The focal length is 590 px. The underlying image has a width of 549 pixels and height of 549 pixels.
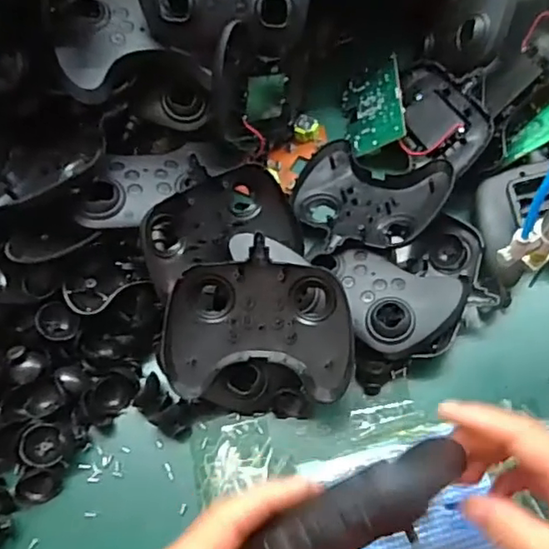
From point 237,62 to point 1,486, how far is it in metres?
0.326

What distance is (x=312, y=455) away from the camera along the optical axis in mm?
394

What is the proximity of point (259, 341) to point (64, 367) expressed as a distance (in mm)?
135

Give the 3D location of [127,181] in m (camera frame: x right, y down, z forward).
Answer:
(-0.102, -0.065, 0.431)

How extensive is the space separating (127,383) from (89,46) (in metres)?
0.237

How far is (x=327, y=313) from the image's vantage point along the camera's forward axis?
0.392 metres

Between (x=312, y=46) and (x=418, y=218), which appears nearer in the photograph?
(x=418, y=218)

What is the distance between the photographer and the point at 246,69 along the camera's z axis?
44.1 cm

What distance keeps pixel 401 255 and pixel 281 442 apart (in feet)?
0.571

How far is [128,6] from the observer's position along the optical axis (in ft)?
1.458

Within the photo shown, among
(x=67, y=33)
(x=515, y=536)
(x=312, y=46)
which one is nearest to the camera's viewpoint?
(x=515, y=536)

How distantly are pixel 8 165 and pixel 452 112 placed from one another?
1.099 ft

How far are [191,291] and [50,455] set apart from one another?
0.142 m

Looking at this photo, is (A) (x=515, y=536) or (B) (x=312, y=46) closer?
(A) (x=515, y=536)

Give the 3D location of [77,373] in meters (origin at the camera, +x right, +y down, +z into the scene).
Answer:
(-0.134, 0.069, 0.419)

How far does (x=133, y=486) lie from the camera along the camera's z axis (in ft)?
1.297

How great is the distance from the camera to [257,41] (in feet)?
1.399

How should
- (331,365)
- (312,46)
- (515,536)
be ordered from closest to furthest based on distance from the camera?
(515,536), (331,365), (312,46)

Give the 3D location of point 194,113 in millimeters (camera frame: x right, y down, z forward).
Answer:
(-60, -123, 467)

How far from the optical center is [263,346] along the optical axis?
0.400 meters

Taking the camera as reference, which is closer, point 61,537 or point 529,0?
point 61,537

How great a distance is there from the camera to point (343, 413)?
1.336 feet

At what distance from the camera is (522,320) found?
1.397 feet
